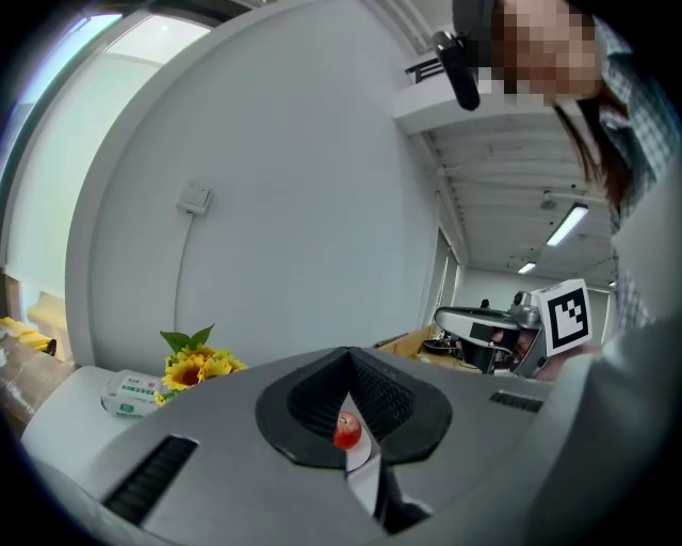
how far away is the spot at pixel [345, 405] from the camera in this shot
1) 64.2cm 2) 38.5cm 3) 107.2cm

2) 38.5cm

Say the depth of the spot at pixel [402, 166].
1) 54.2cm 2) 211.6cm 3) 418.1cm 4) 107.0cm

4) 107.0cm

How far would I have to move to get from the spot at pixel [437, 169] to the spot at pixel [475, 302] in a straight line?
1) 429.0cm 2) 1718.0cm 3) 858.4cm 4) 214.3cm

1) 429.0cm

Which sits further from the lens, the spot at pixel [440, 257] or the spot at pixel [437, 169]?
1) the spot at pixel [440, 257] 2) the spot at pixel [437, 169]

1) the spot at pixel [440, 257]

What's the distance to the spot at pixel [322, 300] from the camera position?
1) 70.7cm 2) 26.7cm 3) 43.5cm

1) 70.7cm

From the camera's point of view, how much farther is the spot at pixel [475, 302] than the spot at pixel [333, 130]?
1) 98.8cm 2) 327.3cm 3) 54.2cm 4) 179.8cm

2) 327.3cm

